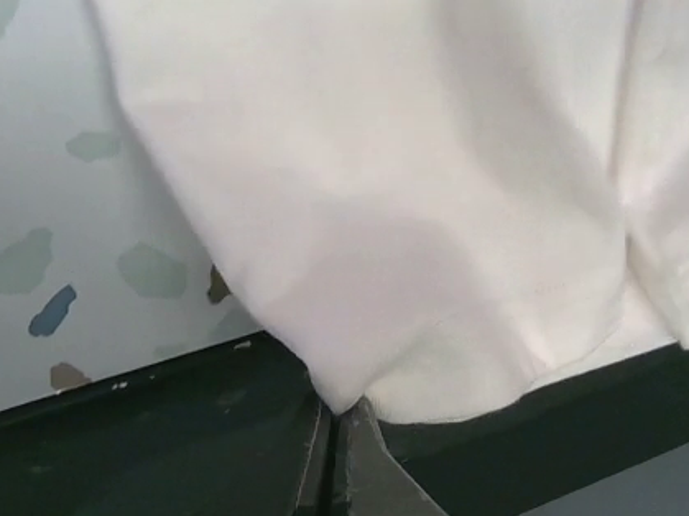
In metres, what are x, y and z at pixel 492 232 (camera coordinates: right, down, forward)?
(0.041, -0.007, 0.177)

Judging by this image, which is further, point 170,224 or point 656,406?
point 656,406

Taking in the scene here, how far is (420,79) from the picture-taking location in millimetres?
164

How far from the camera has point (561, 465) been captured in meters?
0.244

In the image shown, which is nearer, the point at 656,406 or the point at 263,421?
the point at 263,421

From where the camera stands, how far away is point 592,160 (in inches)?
6.93

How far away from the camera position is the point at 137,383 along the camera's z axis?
0.177 metres

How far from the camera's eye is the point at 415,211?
0.170 meters

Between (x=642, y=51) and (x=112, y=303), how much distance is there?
0.524ft

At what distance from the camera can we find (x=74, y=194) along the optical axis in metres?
0.156

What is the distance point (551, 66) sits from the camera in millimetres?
170

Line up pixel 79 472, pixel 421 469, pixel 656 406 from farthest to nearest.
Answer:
pixel 656 406, pixel 421 469, pixel 79 472

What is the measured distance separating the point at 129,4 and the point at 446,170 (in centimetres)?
8.4

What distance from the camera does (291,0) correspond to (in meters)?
0.153

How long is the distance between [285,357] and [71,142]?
3.20 inches

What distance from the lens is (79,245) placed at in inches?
6.32

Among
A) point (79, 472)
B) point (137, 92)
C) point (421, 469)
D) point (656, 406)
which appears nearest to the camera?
point (137, 92)

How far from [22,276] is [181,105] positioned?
0.057m

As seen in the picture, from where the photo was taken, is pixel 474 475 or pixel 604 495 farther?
pixel 604 495

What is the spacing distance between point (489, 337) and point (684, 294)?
67 millimetres

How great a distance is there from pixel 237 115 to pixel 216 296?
0.050 meters

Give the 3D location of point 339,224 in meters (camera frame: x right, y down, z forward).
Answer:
(-0.001, -0.008, 0.166)

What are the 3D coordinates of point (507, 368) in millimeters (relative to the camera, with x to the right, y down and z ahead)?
(46, 31, 178)
